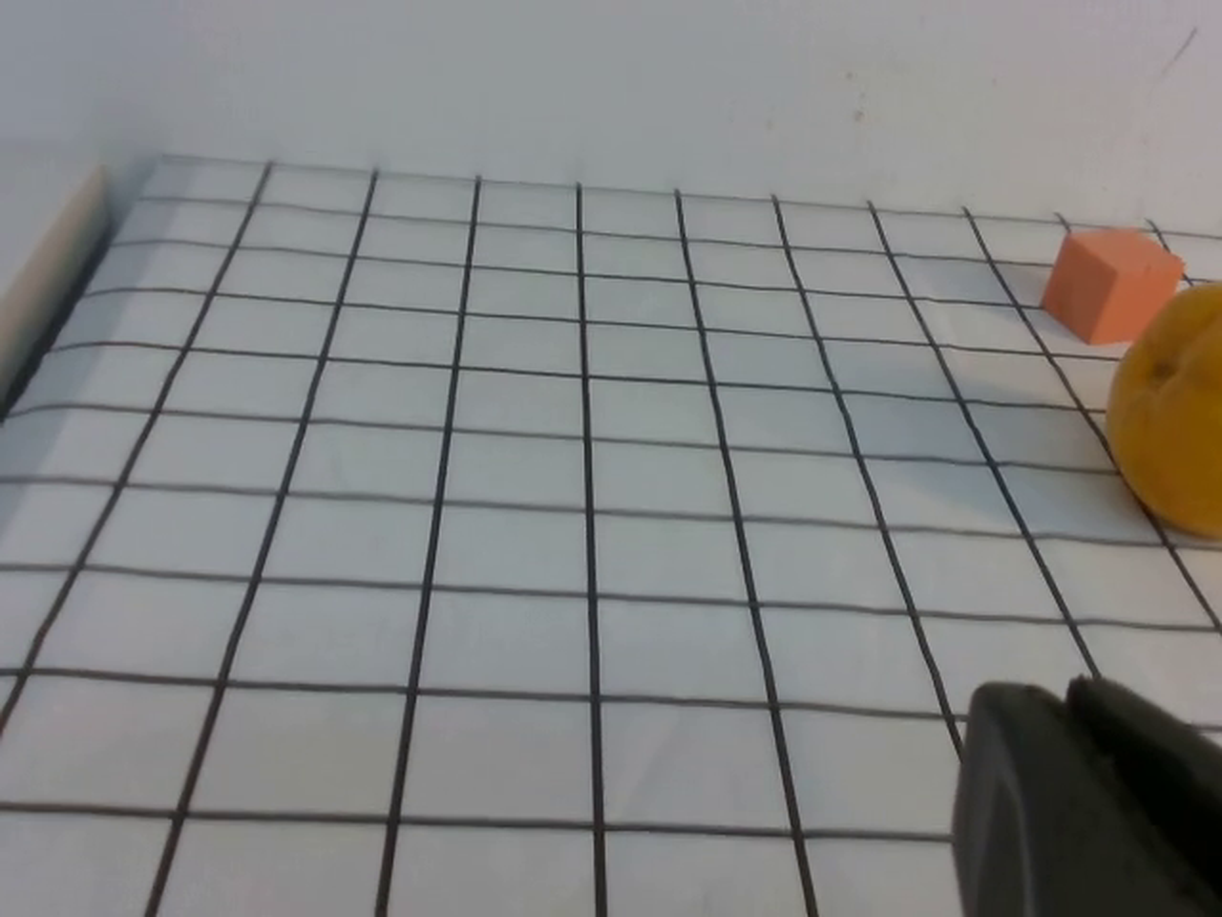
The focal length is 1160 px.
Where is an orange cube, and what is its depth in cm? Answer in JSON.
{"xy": [1114, 277], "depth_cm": 49.8}
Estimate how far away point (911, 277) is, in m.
0.548
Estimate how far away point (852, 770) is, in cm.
31.2
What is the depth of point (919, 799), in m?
0.309
